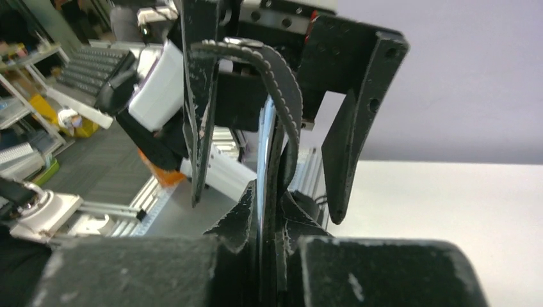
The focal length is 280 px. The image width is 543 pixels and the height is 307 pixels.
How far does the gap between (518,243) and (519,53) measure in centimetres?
33.6

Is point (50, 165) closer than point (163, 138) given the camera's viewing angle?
No

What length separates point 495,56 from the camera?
504mm

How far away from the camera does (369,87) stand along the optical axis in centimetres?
17.5

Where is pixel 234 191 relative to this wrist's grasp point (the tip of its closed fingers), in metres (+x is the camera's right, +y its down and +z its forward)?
(-0.060, 0.047, 0.330)

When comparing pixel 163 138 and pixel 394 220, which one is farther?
pixel 394 220

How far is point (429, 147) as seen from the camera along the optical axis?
680 mm

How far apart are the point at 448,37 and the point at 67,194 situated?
279.8 cm

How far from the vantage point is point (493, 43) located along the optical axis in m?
0.490

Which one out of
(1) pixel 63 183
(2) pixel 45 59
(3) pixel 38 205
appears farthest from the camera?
(2) pixel 45 59

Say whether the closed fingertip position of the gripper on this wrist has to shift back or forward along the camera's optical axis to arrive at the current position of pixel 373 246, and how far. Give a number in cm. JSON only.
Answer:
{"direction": "back", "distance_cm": 11.6}

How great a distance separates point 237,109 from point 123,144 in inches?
112.67

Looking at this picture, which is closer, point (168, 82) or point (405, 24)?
point (168, 82)

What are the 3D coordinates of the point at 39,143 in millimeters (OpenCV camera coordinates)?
(-2372, -113, 2818)

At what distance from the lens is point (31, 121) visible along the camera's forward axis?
292.6 cm

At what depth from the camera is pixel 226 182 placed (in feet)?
1.560

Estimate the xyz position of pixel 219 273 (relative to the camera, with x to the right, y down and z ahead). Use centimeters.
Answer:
(-0.6, 1.5, 3.4)

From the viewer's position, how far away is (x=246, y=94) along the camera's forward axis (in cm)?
20.6

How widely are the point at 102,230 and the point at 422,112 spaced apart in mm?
884

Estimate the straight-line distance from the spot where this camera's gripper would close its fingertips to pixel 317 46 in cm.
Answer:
9.7

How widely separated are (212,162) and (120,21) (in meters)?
1.031

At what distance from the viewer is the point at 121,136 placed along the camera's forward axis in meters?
2.860

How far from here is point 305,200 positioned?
50.5cm

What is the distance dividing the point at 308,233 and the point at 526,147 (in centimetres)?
75.5

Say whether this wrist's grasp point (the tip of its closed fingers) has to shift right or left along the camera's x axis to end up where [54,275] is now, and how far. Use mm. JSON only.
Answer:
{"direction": "left", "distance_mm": 24}

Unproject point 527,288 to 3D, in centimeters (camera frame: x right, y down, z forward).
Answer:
(40.4, 21.1, 43.2)

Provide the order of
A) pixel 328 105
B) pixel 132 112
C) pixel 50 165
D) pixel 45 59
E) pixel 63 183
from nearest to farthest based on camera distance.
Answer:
pixel 132 112 < pixel 328 105 < pixel 63 183 < pixel 50 165 < pixel 45 59
